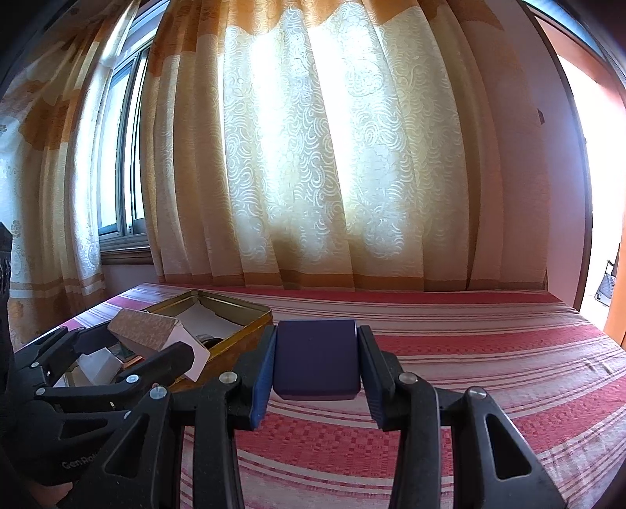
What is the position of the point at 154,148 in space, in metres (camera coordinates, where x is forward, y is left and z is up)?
(0.504, 0.458, 0.344)

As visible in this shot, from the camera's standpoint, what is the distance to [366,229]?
47.8cm

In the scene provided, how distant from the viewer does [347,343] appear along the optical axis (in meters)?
0.107

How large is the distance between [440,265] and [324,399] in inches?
17.90

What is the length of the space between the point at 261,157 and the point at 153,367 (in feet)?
1.665

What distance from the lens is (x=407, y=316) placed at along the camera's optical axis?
1.262 feet

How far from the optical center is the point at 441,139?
1.251ft

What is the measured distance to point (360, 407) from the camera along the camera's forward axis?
20.7cm

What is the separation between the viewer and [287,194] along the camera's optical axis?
513 millimetres

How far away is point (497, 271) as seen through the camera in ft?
1.407

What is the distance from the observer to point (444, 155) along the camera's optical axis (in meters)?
0.391

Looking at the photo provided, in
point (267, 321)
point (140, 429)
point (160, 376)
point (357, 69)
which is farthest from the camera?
point (357, 69)

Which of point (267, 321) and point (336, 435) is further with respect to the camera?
point (267, 321)

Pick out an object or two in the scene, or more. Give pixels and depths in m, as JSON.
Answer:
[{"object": "dark purple box", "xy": [316, 358], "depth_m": 0.104}, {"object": "beige box", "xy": [143, 333], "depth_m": 0.121}, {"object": "tin", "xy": [231, 313], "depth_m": 0.376}]

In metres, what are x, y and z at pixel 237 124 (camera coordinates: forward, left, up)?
(0.430, 0.170, 0.313)

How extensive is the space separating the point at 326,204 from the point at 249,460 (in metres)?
0.428

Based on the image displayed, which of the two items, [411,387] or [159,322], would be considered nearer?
[411,387]

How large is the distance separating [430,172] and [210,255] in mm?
536
